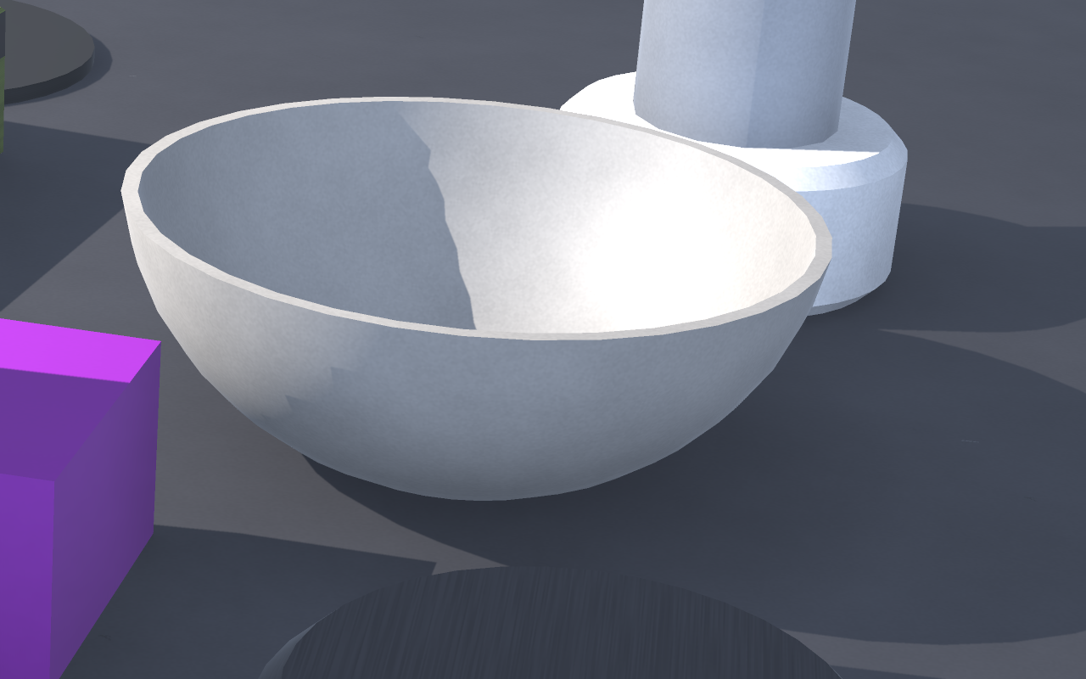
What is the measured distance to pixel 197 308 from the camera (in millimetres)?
447

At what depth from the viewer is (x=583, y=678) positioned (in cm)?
34.8

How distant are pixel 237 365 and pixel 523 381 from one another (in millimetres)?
52

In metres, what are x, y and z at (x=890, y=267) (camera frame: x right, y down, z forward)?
(0.079, -0.016, 0.597)

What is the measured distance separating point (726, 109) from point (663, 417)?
138 millimetres

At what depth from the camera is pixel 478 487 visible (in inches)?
18.00

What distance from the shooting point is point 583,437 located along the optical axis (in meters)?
0.443

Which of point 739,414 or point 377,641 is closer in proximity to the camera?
point 377,641

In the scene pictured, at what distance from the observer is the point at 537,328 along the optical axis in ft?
1.753

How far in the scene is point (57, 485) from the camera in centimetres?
38.8

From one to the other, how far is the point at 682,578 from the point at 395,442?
2.21 inches

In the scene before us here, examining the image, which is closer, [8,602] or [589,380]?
[8,602]

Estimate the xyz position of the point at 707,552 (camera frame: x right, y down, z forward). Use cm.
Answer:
(2.9, 3.8, 46.6)

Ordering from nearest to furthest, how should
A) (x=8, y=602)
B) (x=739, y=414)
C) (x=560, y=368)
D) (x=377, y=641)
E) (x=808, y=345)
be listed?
1. (x=377, y=641)
2. (x=8, y=602)
3. (x=560, y=368)
4. (x=739, y=414)
5. (x=808, y=345)

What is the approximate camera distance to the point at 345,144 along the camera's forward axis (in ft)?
1.762

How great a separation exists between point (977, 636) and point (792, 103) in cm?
16.3

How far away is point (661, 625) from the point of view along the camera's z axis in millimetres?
364
